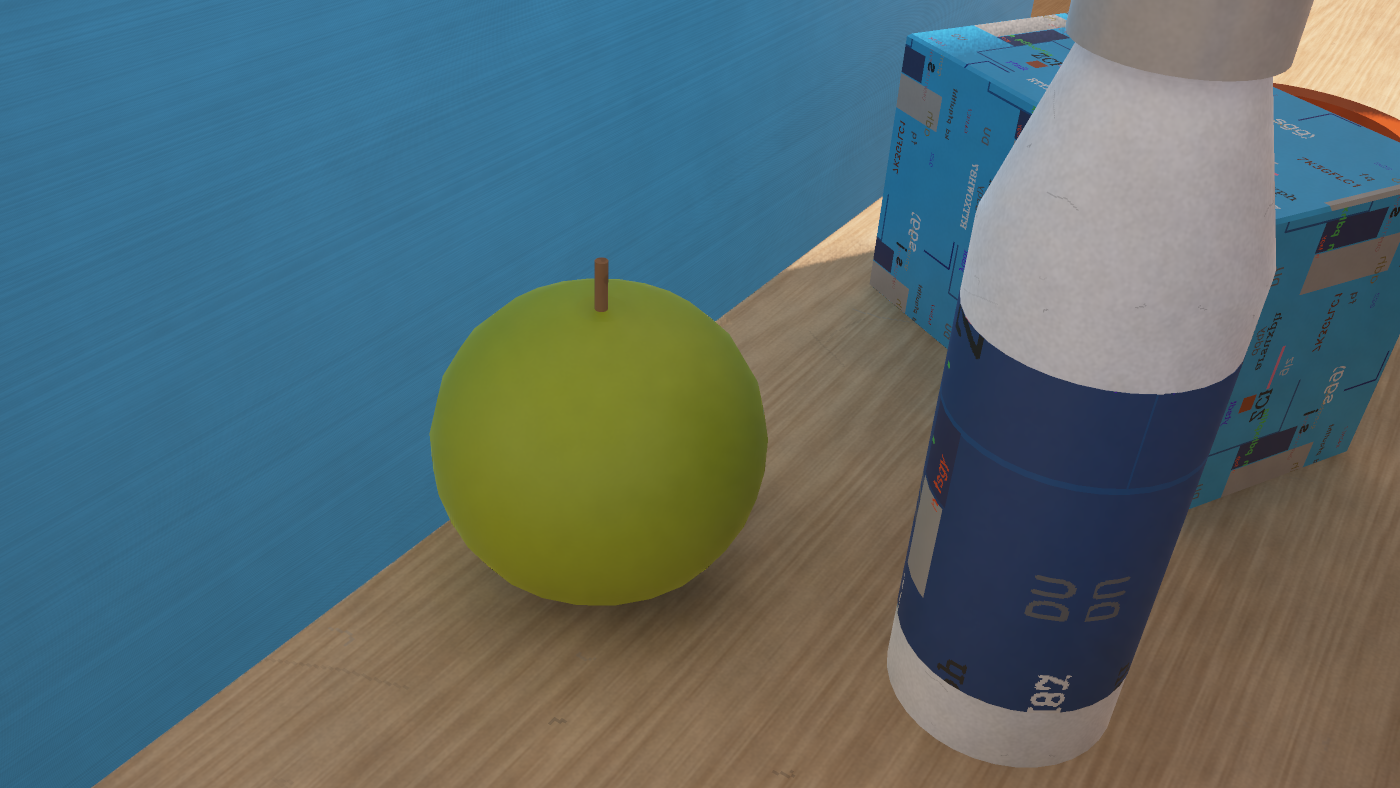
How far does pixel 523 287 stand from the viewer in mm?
819

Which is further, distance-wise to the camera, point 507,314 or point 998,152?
point 998,152

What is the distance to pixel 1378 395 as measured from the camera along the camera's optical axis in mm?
328

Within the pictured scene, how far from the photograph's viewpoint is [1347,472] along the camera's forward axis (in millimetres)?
299

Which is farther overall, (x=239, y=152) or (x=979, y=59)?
(x=239, y=152)

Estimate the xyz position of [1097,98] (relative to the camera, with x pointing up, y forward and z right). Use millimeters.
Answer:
(40, 162, 53)

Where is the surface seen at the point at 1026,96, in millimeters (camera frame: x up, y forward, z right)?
(70, 285, 77)

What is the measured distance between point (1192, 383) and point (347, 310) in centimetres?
58.1

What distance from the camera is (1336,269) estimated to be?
25.7 cm

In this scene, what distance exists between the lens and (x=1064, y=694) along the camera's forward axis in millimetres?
210

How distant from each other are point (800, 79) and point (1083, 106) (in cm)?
91.3

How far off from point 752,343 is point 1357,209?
149mm

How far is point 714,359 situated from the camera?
0.226 m

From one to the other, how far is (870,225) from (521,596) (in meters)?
0.197

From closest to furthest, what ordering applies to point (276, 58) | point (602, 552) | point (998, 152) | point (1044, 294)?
1. point (1044, 294)
2. point (602, 552)
3. point (998, 152)
4. point (276, 58)

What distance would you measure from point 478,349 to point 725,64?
0.751 m

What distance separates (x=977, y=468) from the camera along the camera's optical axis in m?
0.193

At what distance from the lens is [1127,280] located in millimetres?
165

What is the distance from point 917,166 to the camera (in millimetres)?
328

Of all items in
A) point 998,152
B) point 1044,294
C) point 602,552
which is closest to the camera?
point 1044,294

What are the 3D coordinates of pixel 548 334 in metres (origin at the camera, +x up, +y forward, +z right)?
(0.011, 0.221, -0.028)

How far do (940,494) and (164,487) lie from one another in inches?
20.64
